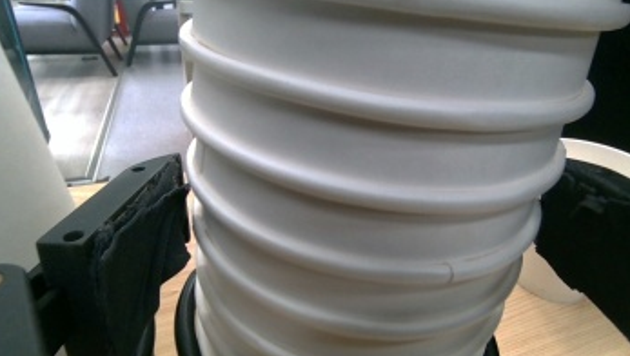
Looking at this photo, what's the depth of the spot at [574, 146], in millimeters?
317 mm.
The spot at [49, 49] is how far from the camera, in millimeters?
2776 mm.
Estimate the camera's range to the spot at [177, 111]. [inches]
96.6 in.
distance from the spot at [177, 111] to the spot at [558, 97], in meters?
2.591 m.
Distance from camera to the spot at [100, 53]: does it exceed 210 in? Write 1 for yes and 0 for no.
0
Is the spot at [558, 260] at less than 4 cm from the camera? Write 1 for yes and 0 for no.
0
